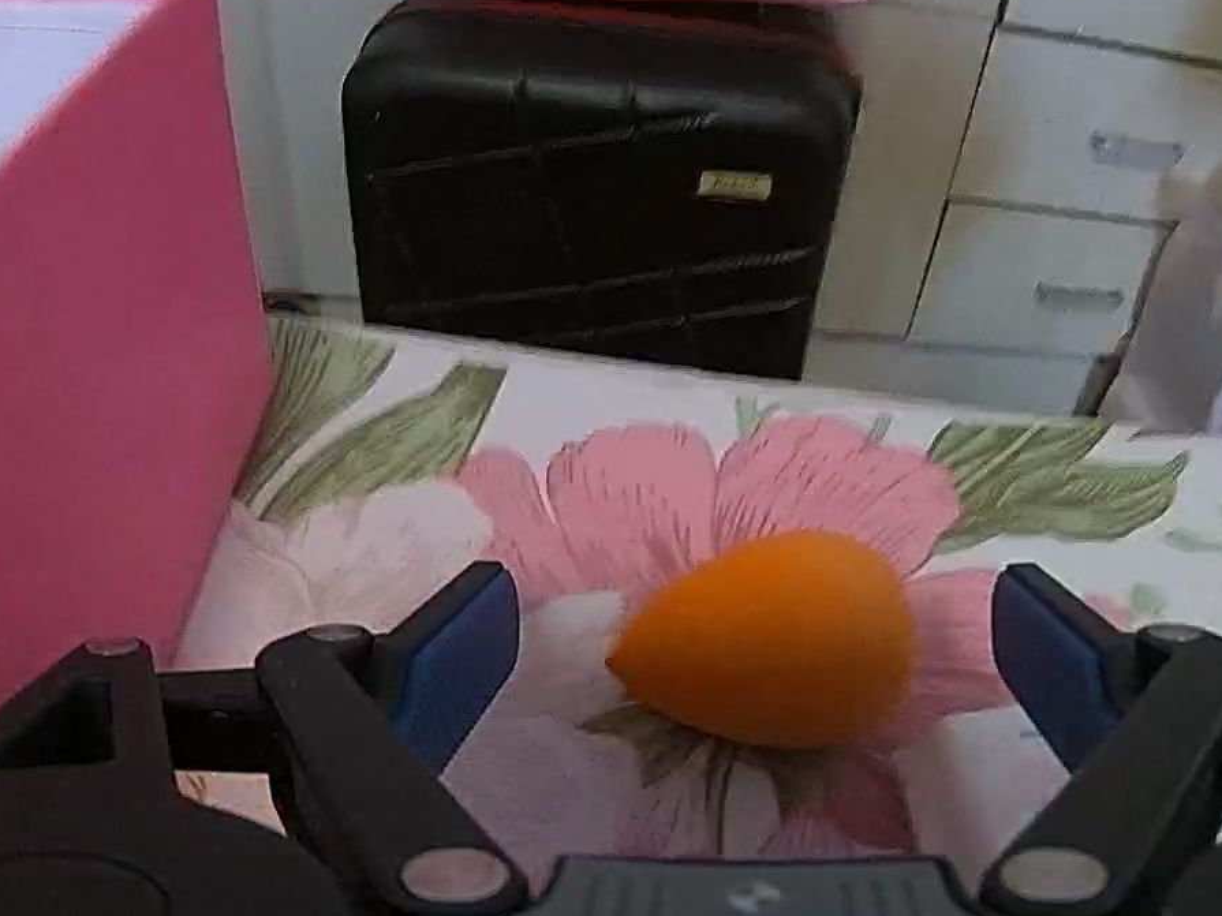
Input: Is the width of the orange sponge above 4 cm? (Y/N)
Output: Y
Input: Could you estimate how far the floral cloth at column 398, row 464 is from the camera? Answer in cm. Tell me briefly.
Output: About 21.8 cm.
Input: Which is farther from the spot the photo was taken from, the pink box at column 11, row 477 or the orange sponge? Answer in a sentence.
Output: The orange sponge is further.
